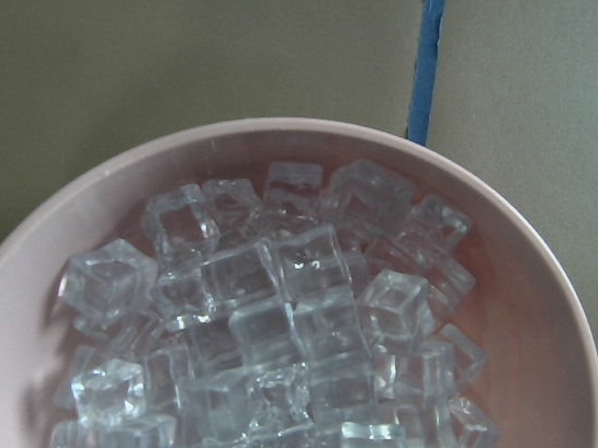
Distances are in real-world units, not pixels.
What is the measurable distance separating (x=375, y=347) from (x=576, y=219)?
0.14 m

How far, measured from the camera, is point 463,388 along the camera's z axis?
0.21 metres

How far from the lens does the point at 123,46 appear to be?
23.0 centimetres

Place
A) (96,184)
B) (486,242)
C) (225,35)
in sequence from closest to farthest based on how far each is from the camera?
1. (96,184)
2. (486,242)
3. (225,35)

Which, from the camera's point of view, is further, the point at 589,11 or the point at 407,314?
the point at 589,11

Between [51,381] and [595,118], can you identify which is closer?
[51,381]

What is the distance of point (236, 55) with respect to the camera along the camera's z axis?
9.20 inches

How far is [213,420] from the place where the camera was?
191 millimetres

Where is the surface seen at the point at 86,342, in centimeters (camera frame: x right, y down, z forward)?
(-8.3, 4.6, 20.3)

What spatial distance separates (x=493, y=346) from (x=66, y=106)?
0.21m

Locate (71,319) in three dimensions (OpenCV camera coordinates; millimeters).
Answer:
(-86, 36, 197)

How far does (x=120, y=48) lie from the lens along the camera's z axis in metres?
0.23

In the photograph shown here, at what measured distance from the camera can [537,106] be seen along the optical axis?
0.25m

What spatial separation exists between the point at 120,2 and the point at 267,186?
11.5 centimetres

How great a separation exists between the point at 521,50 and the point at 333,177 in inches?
5.23

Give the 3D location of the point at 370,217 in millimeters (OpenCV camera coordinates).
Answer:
(26, -2, 182)

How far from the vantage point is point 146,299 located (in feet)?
0.62

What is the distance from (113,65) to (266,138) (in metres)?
0.12

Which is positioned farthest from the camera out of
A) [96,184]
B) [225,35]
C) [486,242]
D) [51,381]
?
[225,35]

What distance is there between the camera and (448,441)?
0.643 ft

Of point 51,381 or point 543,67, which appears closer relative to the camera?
point 51,381

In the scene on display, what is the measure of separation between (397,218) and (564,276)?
0.185 ft

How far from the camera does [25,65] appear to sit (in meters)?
0.23
